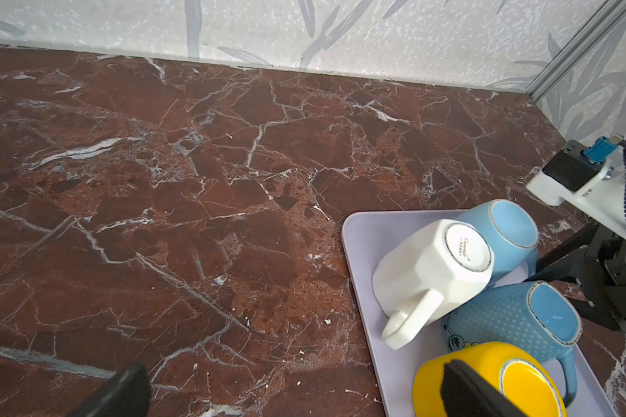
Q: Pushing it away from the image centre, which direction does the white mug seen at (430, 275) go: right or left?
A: right
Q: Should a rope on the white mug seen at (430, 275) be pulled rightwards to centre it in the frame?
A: no
